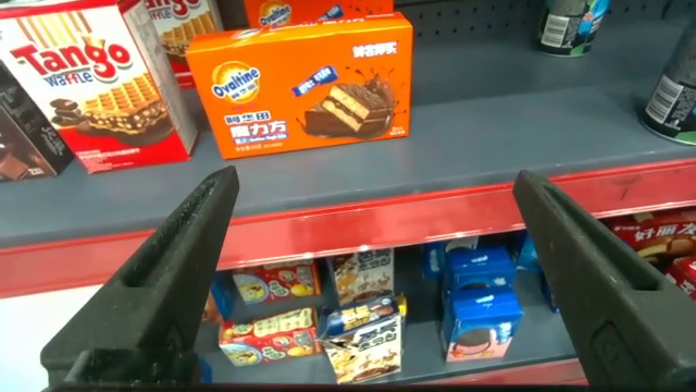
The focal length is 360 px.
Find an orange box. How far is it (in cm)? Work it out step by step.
Position in the image: (302, 85)
Endpoints: (202, 98), (410, 74)
Size in pixels = √((410 − 202)² + (98 − 74)²) = 209 px
Actual size ≈ 17.0 cm
Distance = focal length × actual size ÷ size in pixels = 360 × 17.0 ÷ 209 = 29.3 cm
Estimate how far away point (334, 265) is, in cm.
57.0
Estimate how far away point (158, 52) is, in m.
0.29
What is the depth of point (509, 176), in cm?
29.3
